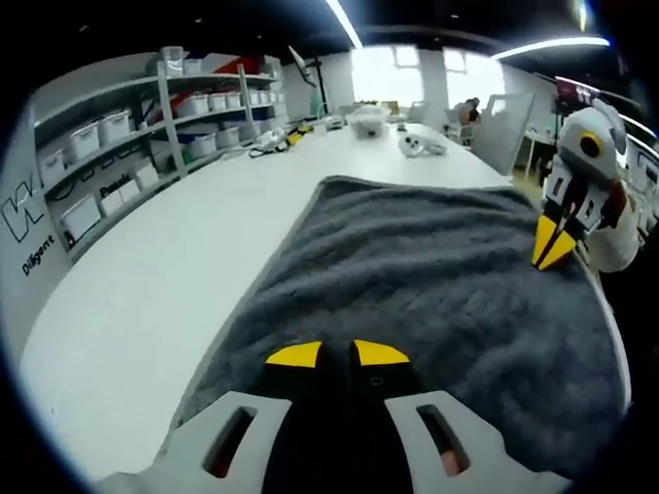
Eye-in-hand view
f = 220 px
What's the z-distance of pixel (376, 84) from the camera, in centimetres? 412.2
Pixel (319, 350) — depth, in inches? 4.0
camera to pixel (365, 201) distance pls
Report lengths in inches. 10.6
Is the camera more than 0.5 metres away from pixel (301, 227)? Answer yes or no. no
